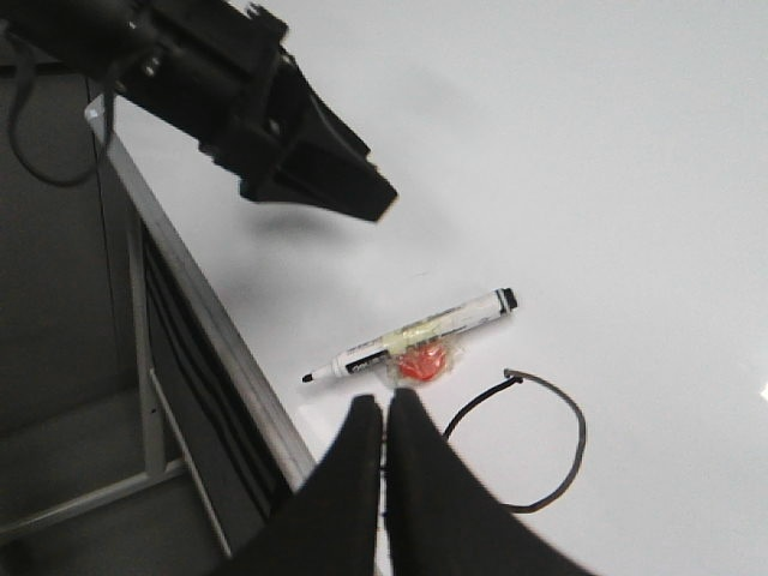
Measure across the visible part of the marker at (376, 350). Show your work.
Actual size ≈ 13.7 cm
Edge pixels: (302, 380), (513, 297)
Size in pixels = √((513 − 302)² + (380 − 297)²) = 227 px
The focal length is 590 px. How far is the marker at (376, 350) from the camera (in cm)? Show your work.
Depth = focal length × actual size ÷ size in pixels = 590 × 13.7 ÷ 227 = 35.6 cm
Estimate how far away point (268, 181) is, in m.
0.254
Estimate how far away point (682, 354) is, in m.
0.309
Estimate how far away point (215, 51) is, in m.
0.247
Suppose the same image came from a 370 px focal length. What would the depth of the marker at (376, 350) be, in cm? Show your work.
Depth = focal length × actual size ÷ size in pixels = 370 × 13.7 ÷ 227 = 22.3 cm
